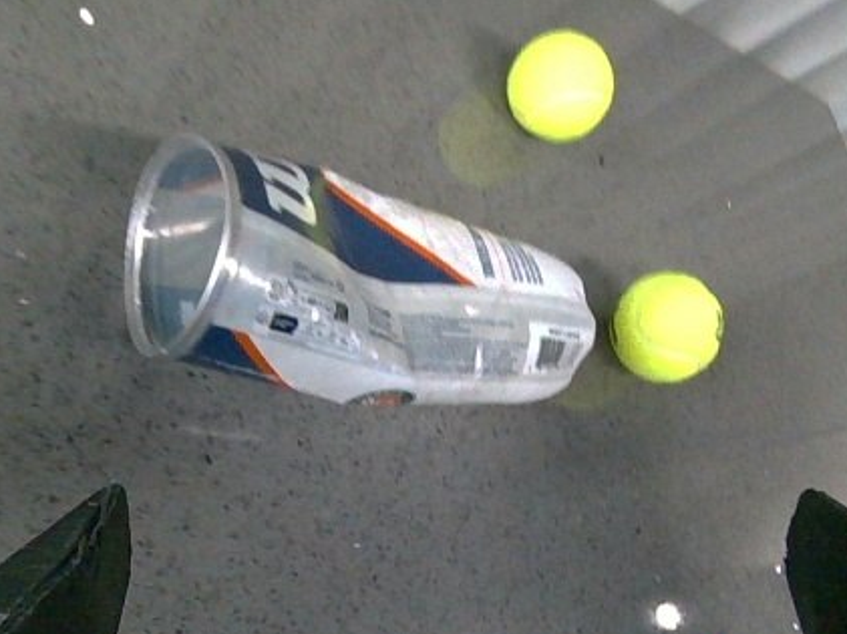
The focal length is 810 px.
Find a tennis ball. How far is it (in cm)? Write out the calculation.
Pixel: (560, 79)
Edge pixels: (560, 31), (560, 141)
Size in pixels = 141 − 31 = 110 px
True size ≈ 6.7 cm
Distance from the camera = focal length × true size / size in pixels = 810 × 6.7 / 110 = 49.3 cm
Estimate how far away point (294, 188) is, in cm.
27.7
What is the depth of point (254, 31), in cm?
40.2
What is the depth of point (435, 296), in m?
0.31
